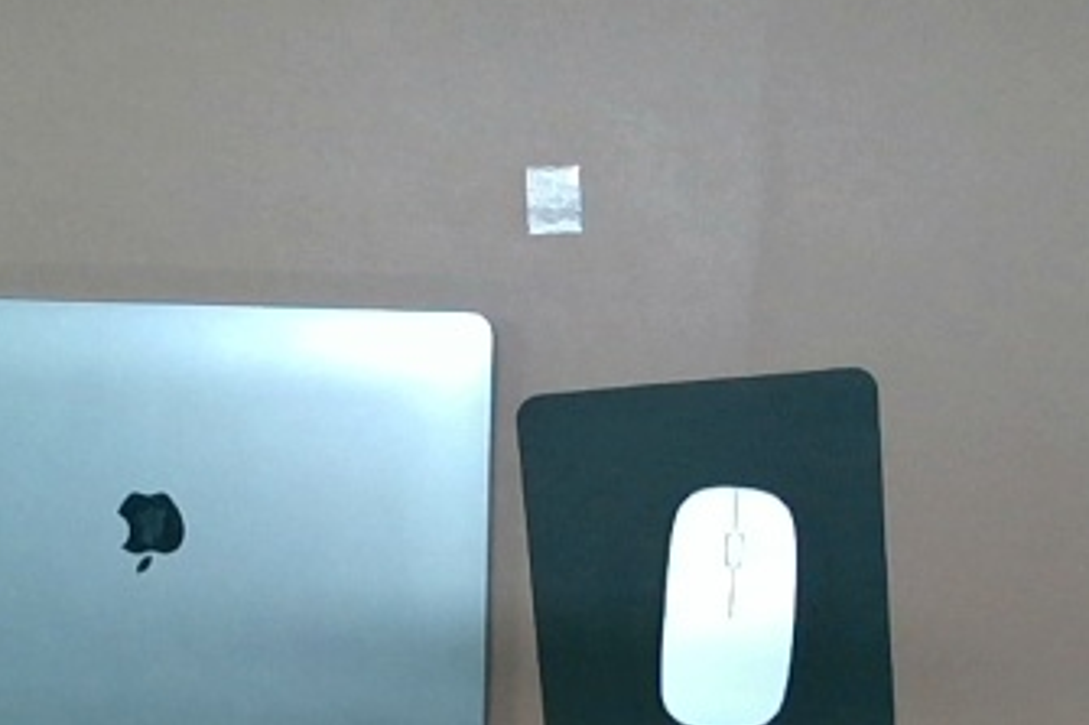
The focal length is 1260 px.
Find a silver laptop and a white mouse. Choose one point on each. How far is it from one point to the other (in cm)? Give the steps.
Silver laptop: pixel (138, 528), depth ≈ 57.9 cm
White mouse: pixel (733, 577), depth ≈ 58.1 cm
Offset in the image plane ≈ 27.4 cm
Depth offset = 58.1 - 57.9 = 0.2 cm
Straight-line distance = √(offset in the image plane² + depth offset²) = √(27.4² + 0.2²) = 27.4 cm
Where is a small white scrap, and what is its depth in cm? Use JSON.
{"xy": [551, 186], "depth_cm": 56.1}
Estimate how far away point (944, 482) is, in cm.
57.4
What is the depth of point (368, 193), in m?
0.565
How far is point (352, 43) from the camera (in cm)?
55.6
